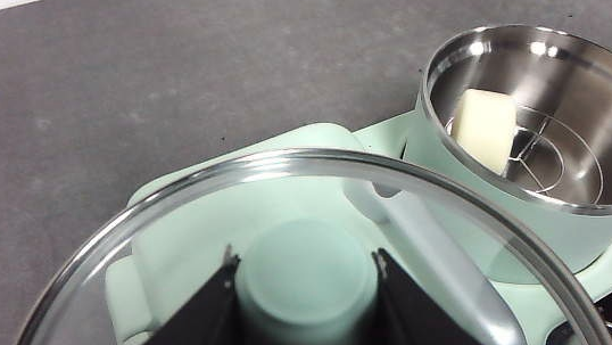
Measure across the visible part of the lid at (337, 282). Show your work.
Real size: about 15.4 cm
Opposite edges: (53, 280), (579, 285)
Apparent size = sqrt((579 - 53)^2 + (285 - 280)^2) = 526 px
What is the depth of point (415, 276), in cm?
25.5
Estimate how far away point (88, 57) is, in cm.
53.9
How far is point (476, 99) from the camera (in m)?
0.35
